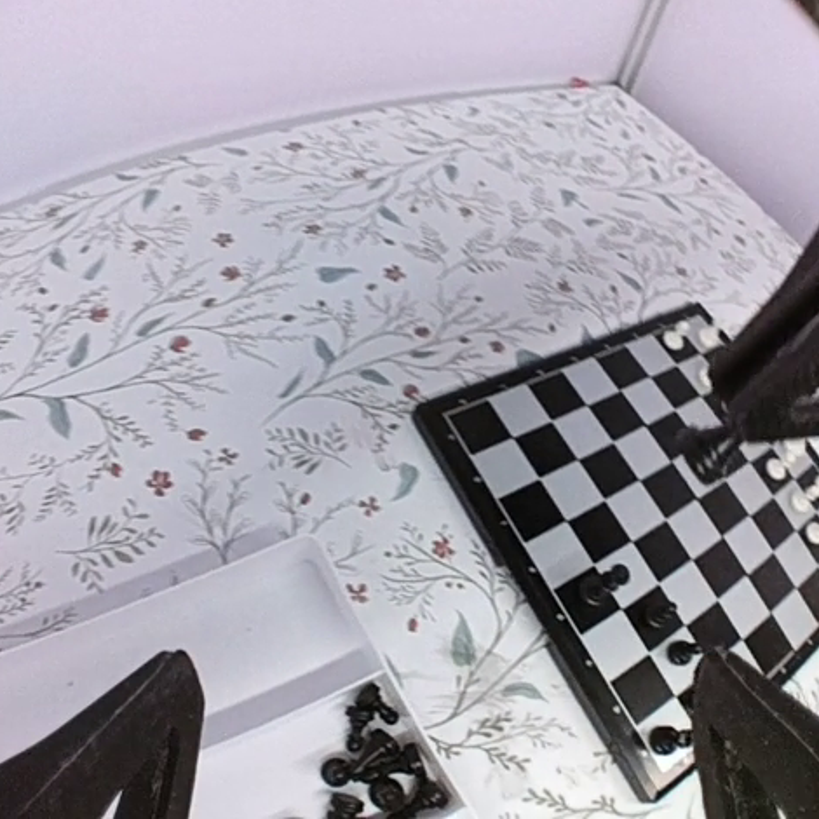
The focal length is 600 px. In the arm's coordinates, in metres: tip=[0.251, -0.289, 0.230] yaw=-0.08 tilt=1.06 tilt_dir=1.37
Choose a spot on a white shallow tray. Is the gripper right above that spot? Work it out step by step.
White shallow tray: pixel (272, 636)
Spot straight below the gripper: (359, 730)
Offset right in the picture ≈ -0.048 m
Offset up in the picture ≈ 0.047 m
Picture right, in the arm's axes = (cos(yaw), sin(yaw)) = (cos(-0.08), sin(-0.08)) = (0.997, -0.080)
Picture up, in the arm's axes = (-sin(yaw), cos(yaw)) = (0.080, 0.997)
Move = offset right × picture right + offset up × picture up = -0.048 × (0.997, -0.080) + 0.047 × (0.080, 0.997) = (-0.044, 0.051) m
New position = tip + move = (0.251, -0.289) + (-0.044, 0.051) = (0.207, -0.238) m
Distance to move = √((-0.044)² + 0.051²) = 0.067 m
Lined up (within 0.02 m)? 0.067 ≥ 0.02, so no
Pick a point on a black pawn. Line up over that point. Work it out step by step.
Black pawn: pixel (680, 652)
Spot straight below the gripper: (359, 730)
Offset right in the picture ≈ 0.182 m
Offset up in the picture ≈ 0.039 m
Picture right, in the arm's axes = (cos(yaw), sin(yaw)) = (cos(-0.08), sin(-0.08)) = (0.997, -0.080)
Picture up, in the arm's axes = (-sin(yaw), cos(yaw)) = (0.080, 0.997)
Move = offset right × picture right + offset up × picture up = 0.182 × (0.997, -0.080) + 0.039 × (0.080, 0.997) = (0.185, 0.024) m
New position = tip + move = (0.251, -0.289) + (0.185, 0.024) = (0.436, -0.265) m
Distance to move = √(0.185² + 0.024²) = 0.187 m
Lined up before moving (within 0.02 m)? 0.187 ≥ 0.02, so no
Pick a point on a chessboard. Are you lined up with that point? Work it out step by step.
Chessboard: pixel (645, 567)
Spot straight below the gripper: (359, 730)
Offset right in the picture ≈ 0.167 m
Offset up in the picture ≈ 0.094 m
Picture right, in the arm's axes = (cos(yaw), sin(yaw)) = (cos(-0.08), sin(-0.08)) = (0.997, -0.080)
Picture up, in the arm's axes = (-sin(yaw), cos(yaw)) = (0.080, 0.997)
Move = offset right × picture right + offset up × picture up = 0.167 × (0.997, -0.080) + 0.094 × (0.080, 0.997) = (0.174, 0.080) m
New position = tip + move = (0.251, -0.289) + (0.174, 0.080) = (0.425, -0.209) m
Distance to move = √(0.174² + 0.080²) = 0.192 m
Lined up (within 0.02 m)? 0.192 ≥ 0.02, so no
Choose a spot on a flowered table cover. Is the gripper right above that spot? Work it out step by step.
Flowered table cover: pixel (164, 358)
Spot straight below the gripper: (359, 730)
Offset right in the picture ≈ -0.148 m
Offset up in the picture ≈ 0.223 m
Picture right, in the arm's axes = (cos(yaw), sin(yaw)) = (cos(-0.08), sin(-0.08)) = (0.997, -0.080)
Picture up, in the arm's axes = (-sin(yaw), cos(yaw)) = (0.080, 0.997)
Move = offset right × picture right + offset up × picture up = -0.148 × (0.997, -0.080) + 0.223 × (0.080, 0.997) = (-0.130, 0.234) m
New position = tip + move = (0.251, -0.289) + (-0.130, 0.234) = (0.121, -0.055) m
Distance to move = √((-0.130)² + 0.234²) = 0.268 m
Lined up (within 0.02 m)? 0.268 ≥ 0.02, so no
